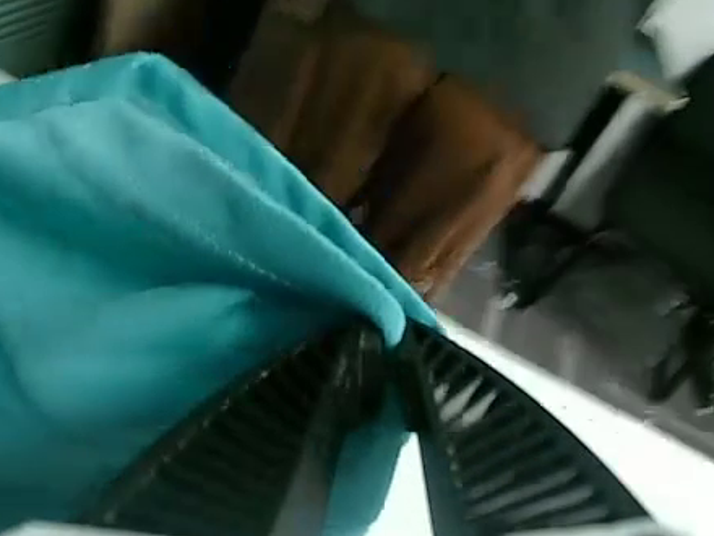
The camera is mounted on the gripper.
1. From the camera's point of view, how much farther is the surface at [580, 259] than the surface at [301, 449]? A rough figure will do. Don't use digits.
two thousand two hundred sixty-five millimetres
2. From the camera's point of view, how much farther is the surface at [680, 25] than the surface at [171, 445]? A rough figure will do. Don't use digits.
one thousand eight hundred fifty-three millimetres
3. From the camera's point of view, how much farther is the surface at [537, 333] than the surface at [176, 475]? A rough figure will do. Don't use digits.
one thousand nine hundred seventy millimetres
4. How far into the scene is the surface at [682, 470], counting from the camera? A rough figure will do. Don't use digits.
six hundred eight millimetres
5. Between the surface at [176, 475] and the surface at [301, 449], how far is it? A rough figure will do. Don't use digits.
sixteen millimetres
